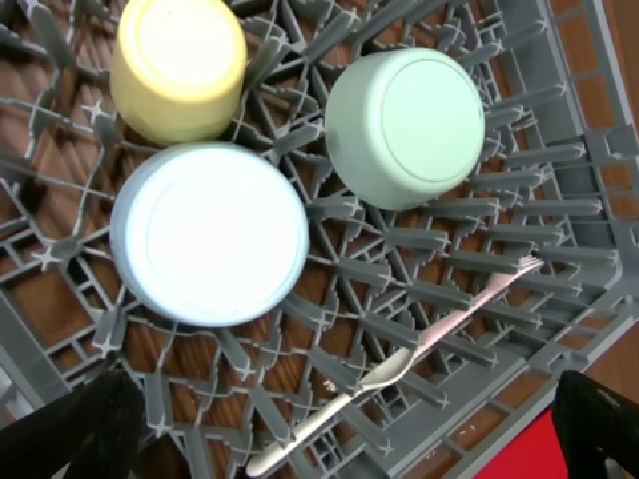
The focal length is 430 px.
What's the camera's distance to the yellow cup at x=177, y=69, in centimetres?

I'd estimate 22 centimetres.

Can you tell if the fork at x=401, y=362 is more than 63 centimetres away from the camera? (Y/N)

N

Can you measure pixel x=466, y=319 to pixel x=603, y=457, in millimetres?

Roughly 339 millimetres.

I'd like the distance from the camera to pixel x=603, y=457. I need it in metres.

0.08 metres, roughly.

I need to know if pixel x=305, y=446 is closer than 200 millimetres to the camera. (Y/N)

N

